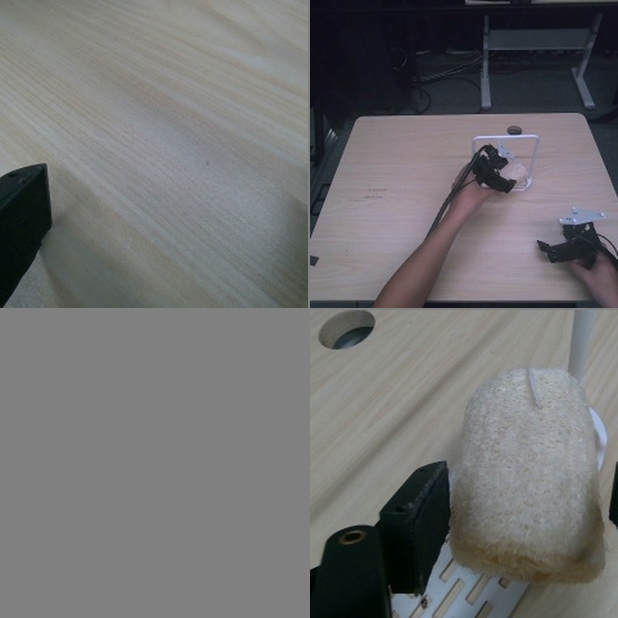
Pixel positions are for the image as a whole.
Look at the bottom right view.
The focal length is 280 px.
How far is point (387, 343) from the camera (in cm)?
22.7
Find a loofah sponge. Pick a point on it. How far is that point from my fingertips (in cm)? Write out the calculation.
Where the fingertips would meet: pixel (530, 482), depth ≈ 11.4 cm
Loofah sponge: pixel (530, 477), depth ≈ 10.3 cm
Forward = object depth − fingertip depth = 10.3 − 11.4 = -1.1 cm
Right of the fingertips ≈ -0.1 cm
Down from the fingertips ≈ -0.3 cm
Distance = √(forward² + right² + down²) = √((-1.1)² + (-0.1)² + (-0.3)²) = 1.1 cm
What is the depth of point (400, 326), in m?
0.24
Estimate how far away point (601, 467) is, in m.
0.17
